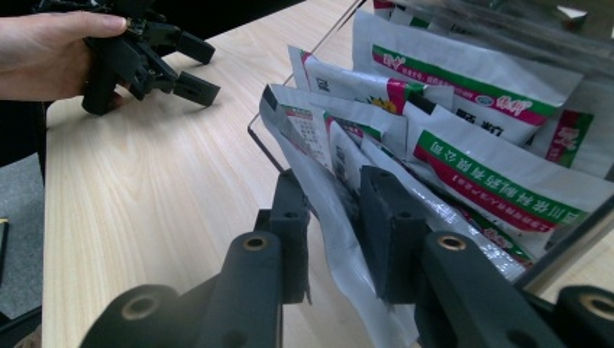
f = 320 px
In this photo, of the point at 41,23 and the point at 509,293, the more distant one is the point at 41,23.
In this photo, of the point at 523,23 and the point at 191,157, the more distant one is the point at 191,157.
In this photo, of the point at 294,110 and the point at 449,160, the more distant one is the point at 294,110.
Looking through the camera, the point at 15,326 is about 33.7 centimeters away.
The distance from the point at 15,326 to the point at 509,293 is 47.1 centimeters.
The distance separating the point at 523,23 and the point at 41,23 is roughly 33.1 centimeters.
